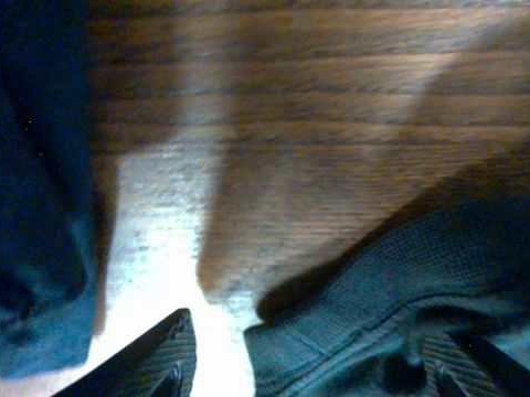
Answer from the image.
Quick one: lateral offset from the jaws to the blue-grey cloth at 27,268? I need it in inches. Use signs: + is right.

-2.4

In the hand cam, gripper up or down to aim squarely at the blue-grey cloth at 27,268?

up

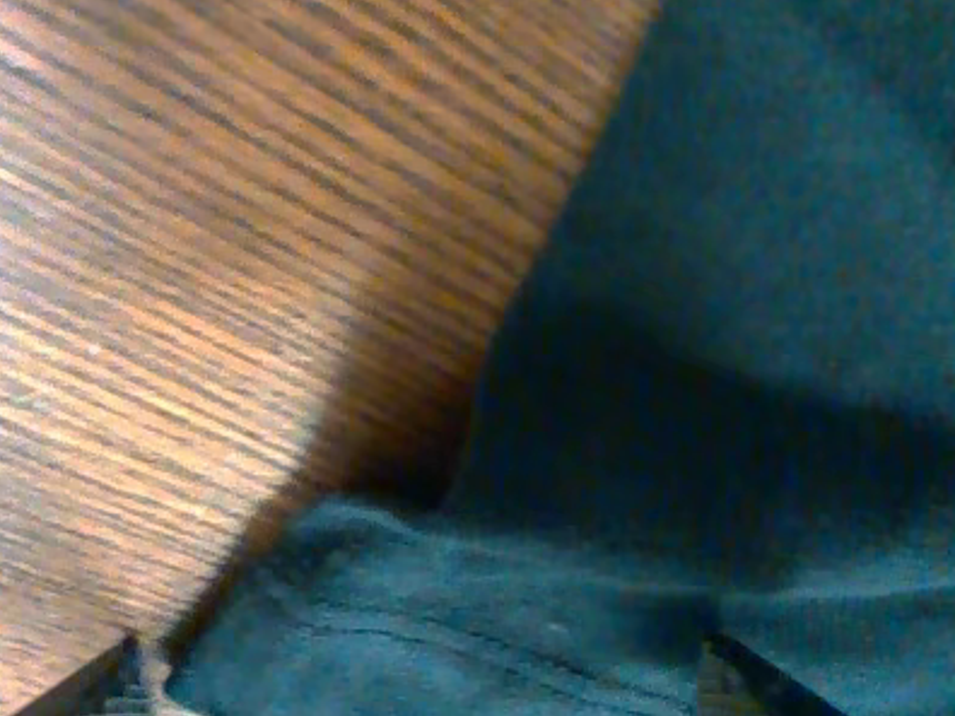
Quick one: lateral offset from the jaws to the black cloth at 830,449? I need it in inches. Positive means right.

+1.8

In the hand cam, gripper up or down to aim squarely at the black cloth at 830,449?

up

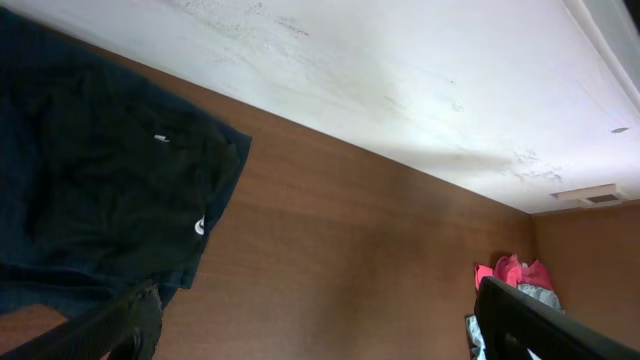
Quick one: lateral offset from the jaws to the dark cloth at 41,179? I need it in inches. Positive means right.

-9.5

